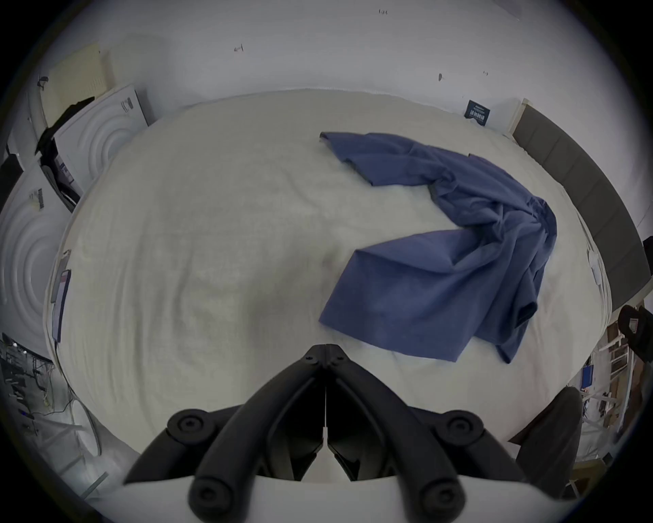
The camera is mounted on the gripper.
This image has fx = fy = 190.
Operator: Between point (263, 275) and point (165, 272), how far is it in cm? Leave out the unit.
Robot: 12.9
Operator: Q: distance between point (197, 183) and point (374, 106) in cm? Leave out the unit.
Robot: 55.4
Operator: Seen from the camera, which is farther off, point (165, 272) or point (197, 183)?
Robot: point (197, 183)
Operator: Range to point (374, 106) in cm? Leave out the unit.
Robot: 46.8
